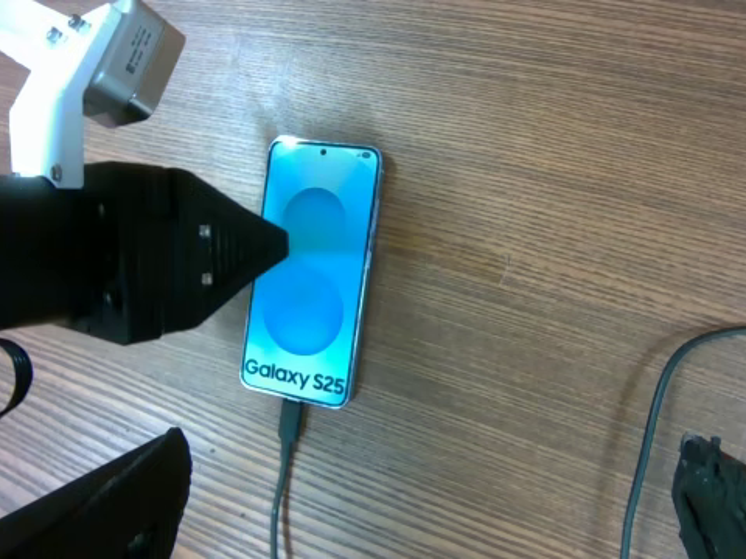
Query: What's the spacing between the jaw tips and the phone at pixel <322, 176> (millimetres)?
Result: Estimated at 216 millimetres.
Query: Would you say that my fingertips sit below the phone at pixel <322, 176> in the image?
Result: Yes.
